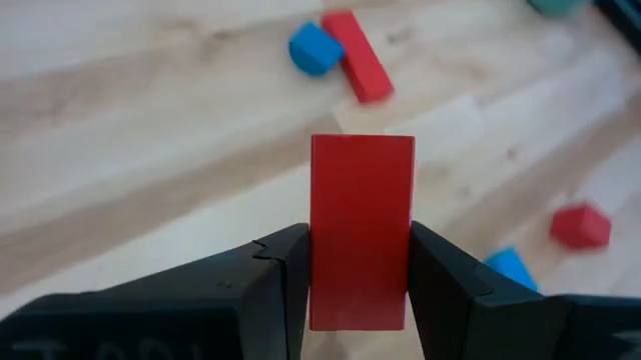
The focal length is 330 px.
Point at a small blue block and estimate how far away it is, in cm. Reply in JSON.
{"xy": [316, 51], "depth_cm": 26.0}
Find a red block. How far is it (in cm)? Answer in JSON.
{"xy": [362, 163], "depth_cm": 9.7}
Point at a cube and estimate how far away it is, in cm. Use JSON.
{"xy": [582, 225], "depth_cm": 26.8}
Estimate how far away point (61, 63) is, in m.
0.220
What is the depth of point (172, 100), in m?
0.233
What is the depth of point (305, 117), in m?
0.260
